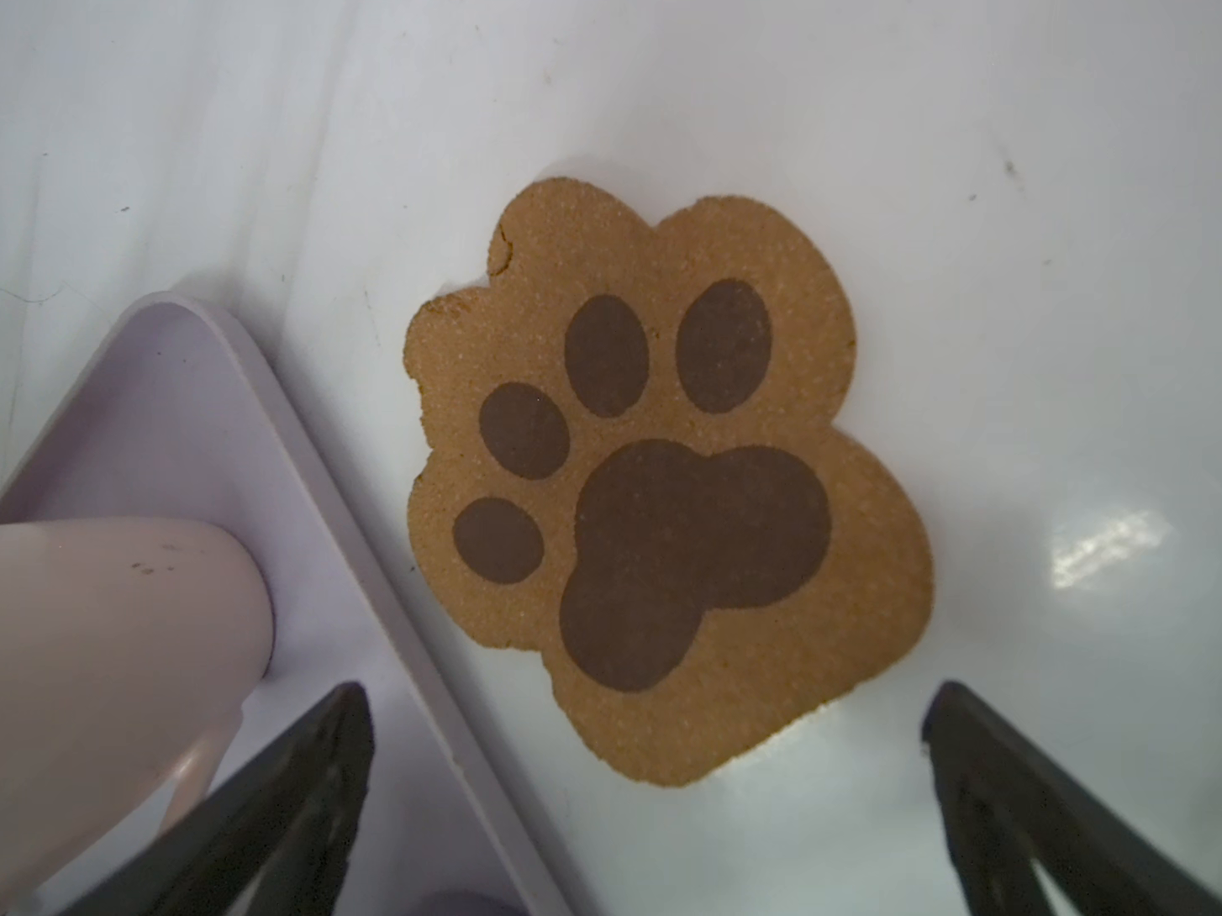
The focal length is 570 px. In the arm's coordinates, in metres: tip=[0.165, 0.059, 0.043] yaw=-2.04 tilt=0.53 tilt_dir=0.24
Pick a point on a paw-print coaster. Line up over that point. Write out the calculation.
Paw-print coaster: pixel (669, 485)
Where the gripper would land: (688, 625)
Gap right in the picture ≈ -0.005 m
Gap up in the picture ≈ 0.029 m
Picture right, in the arm's axes = (cos(yaw), sin(yaw)) = (cos(-2.04), sin(-2.04)) = (-0.452, -0.892)
Picture up, in the arm's axes = (-sin(yaw), cos(yaw)) = (0.892, -0.452)
Move = gap right * picture right + gap up * picture up = -0.005 * (-0.452, -0.892) + 0.029 * (0.892, -0.452) = (0.028, -0.009) m
Goal = tip + move = (0.165, 0.059) + (0.028, -0.009) = (0.193, 0.050) m
Distance to move = sqrt(0.028^2 + (-0.009)^2) = 0.029 m
Lined up before the move (within 0.02 m)? 0.029 >= 0.02, so no
